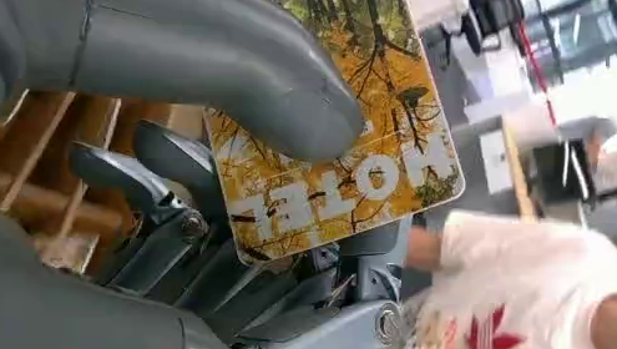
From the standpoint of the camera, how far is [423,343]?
2.874ft

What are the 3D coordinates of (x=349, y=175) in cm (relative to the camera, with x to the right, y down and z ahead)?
(1.0, 0.0, 12.2)

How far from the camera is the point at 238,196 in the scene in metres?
0.13

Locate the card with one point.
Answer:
(382, 76)

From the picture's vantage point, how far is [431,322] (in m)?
0.89

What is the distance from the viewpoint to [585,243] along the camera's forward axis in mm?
835

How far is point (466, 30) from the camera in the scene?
4323mm

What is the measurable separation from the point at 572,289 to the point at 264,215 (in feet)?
2.57

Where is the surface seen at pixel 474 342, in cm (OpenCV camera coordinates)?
(26.0, 26.3, 81.5)

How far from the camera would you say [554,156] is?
294.6 centimetres

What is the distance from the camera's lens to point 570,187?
2.91m

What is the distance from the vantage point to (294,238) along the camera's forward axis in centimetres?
12.5
